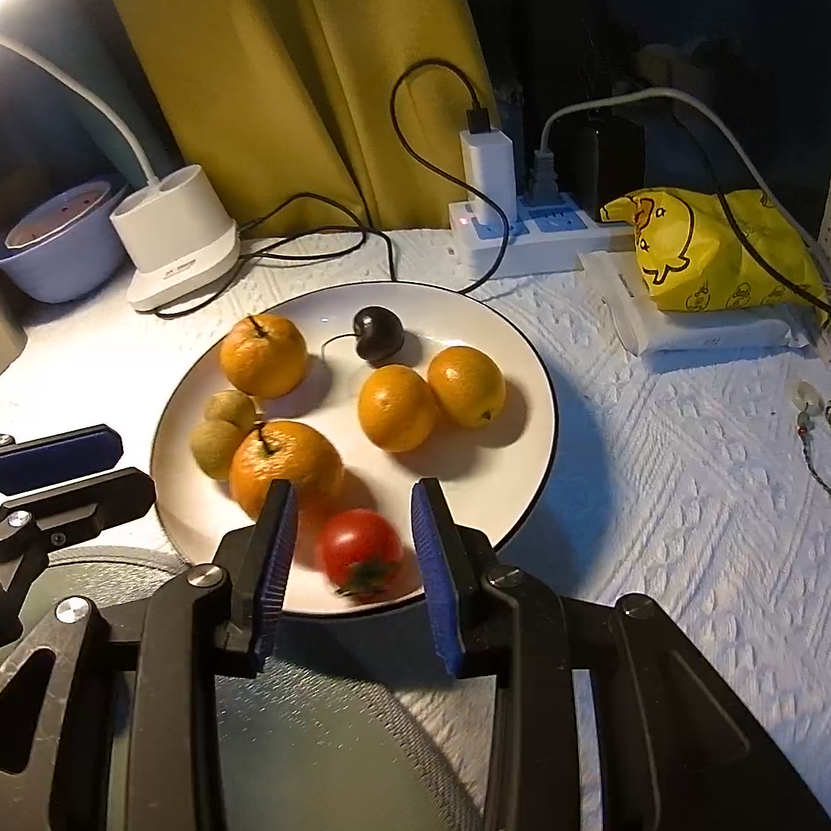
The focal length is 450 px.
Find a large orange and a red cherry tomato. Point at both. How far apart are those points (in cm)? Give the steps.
Large orange: pixel (292, 451), depth: about 16.1 cm
Red cherry tomato: pixel (357, 547), depth: about 13.8 cm
Difference in the image plane: about 3.6 cm
Depth difference = 16.1 - 13.8 = 2.3 cm
Total distance = sqrt(difference in the image plane^2 + depth difference^2) = sqrt(3.6^2 + 2.3^2) = 4.3 cm
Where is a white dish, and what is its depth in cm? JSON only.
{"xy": [492, 470], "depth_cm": 17.5}
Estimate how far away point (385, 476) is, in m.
0.19
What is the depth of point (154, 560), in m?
0.18
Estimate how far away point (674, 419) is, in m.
0.17
